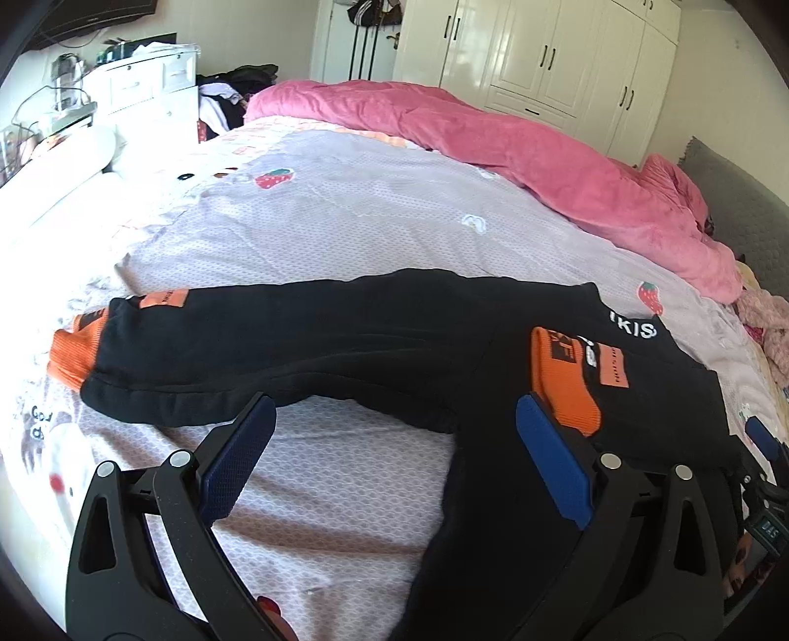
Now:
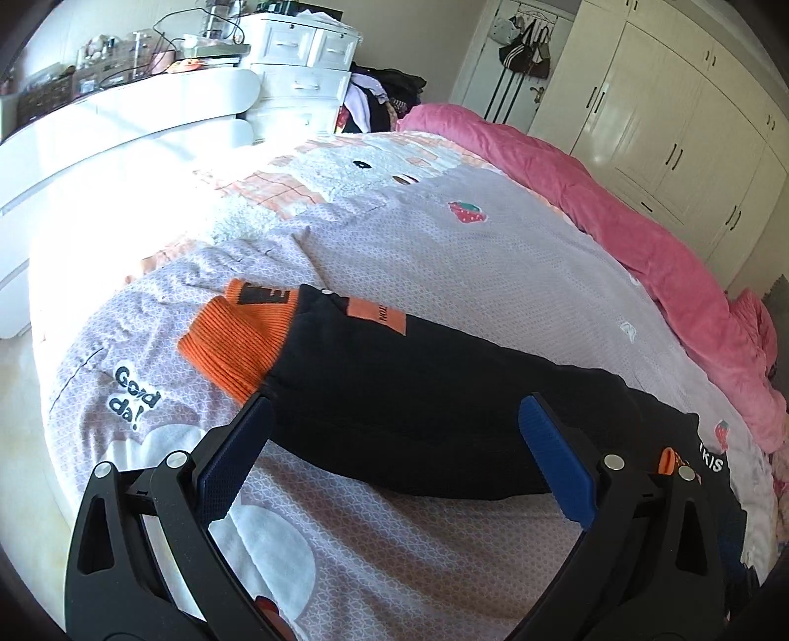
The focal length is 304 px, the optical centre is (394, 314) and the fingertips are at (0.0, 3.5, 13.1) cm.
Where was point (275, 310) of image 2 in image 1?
[96, 324]
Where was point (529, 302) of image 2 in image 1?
[321, 234]
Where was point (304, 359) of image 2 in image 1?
[109, 350]
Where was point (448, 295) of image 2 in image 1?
[233, 259]
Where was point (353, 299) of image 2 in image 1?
[150, 294]
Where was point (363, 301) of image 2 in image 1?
[157, 292]
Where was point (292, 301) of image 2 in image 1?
[105, 313]
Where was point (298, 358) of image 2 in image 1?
[105, 351]
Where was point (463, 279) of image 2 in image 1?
[250, 240]
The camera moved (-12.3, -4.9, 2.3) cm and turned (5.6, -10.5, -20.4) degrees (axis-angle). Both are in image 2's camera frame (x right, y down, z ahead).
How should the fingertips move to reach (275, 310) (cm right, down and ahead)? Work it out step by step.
In image 1: (96, 324)
Lens distortion: too large to triangulate
Estimated depth ≈ 16.7 cm
Right of the camera ≈ -6.9 cm
Down from the camera ≈ -0.2 cm
From the fingertips = (right, down, depth) − fingertips = (-6.9, -0.2, 16.7) − (0.0, 3.5, 13.1) = (-6.9, -3.7, 3.6) cm
Would closing now pinch that exact spot? no
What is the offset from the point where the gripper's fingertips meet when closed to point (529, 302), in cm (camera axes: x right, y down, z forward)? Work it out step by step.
In image 1: (321, 234)
Lens distortion: too large to triangulate
Estimated depth ≈ 28.0 cm
Right of the camera ≈ 13.4 cm
Down from the camera ≈ -1.2 cm
From the fingertips = (right, down, depth) − fingertips = (13.4, -1.2, 28.0) − (0.0, 3.5, 13.1) = (13.4, -4.7, 14.9) cm
Would closing now pinch that exact spot? no
